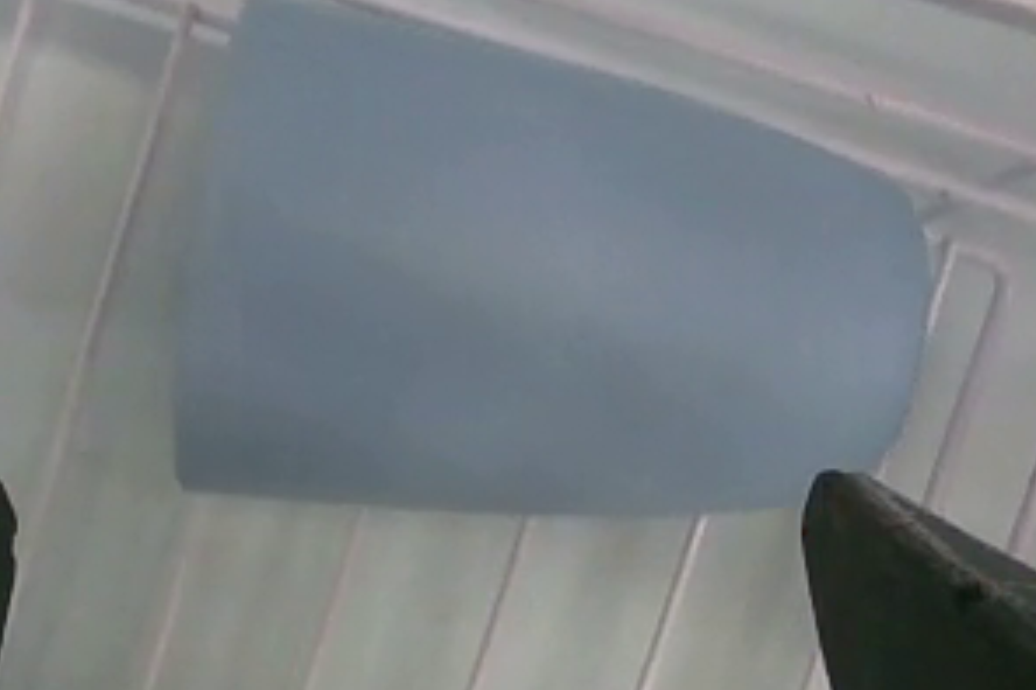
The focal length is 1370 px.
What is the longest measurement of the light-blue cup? Around 11.0cm.
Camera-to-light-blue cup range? Around 19.1cm.
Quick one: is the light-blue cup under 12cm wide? Yes.
